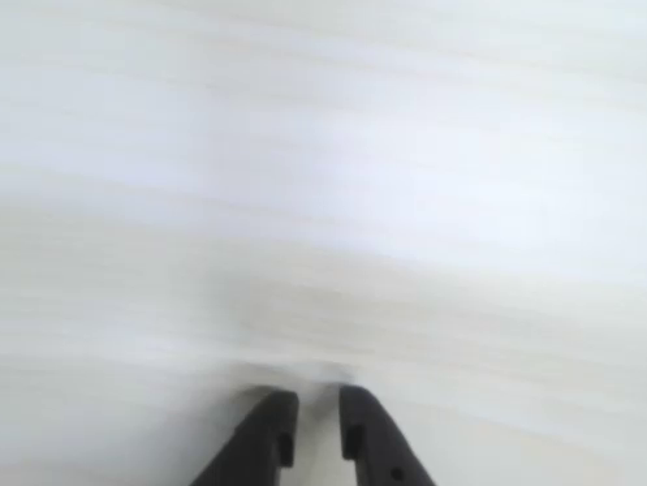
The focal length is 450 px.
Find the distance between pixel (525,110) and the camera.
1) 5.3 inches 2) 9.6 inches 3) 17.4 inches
1)
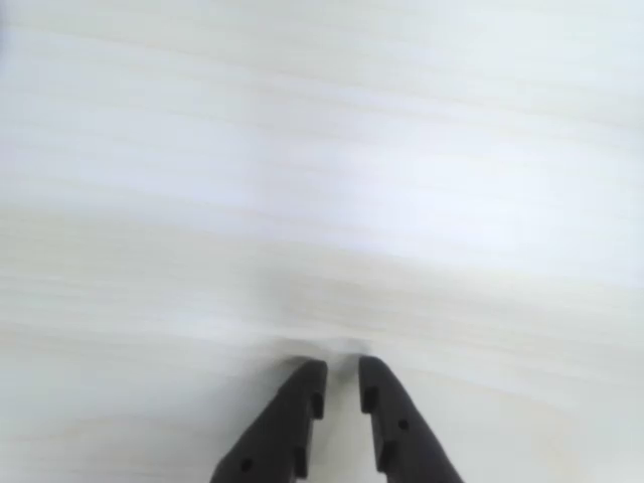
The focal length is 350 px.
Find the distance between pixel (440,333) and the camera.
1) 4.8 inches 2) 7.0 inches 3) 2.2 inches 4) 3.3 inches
1)
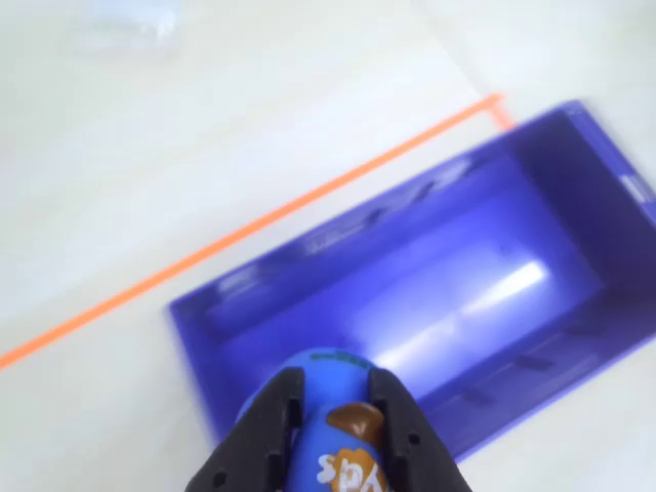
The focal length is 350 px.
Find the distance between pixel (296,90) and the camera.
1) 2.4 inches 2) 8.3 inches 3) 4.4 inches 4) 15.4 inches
4)
